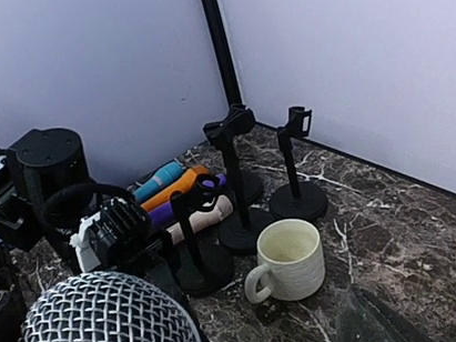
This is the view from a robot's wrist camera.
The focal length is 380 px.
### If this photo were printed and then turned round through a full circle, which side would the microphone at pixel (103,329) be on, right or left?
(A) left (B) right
(A) left

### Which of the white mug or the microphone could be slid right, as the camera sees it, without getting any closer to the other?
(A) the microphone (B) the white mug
(B) the white mug

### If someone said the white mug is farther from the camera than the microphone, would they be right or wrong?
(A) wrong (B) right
(B) right

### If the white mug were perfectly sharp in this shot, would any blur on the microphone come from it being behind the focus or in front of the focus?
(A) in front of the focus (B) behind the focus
(A) in front of the focus

